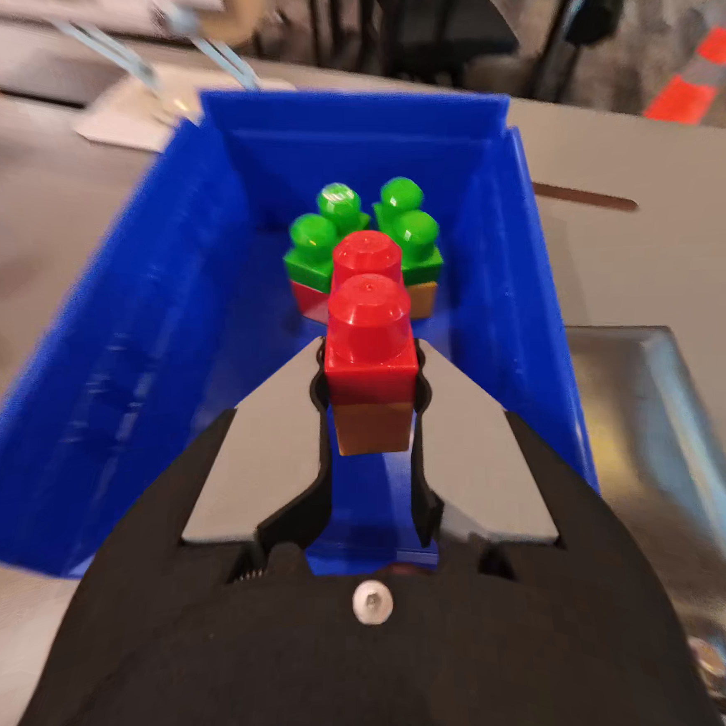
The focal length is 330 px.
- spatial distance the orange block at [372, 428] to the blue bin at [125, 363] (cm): 13.5
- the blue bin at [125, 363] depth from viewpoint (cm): 17.5
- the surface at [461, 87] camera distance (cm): 141.9
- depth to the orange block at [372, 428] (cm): 13.4
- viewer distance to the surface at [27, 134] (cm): 40.6
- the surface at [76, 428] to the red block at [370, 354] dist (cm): 13.9
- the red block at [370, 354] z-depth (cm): 10.8
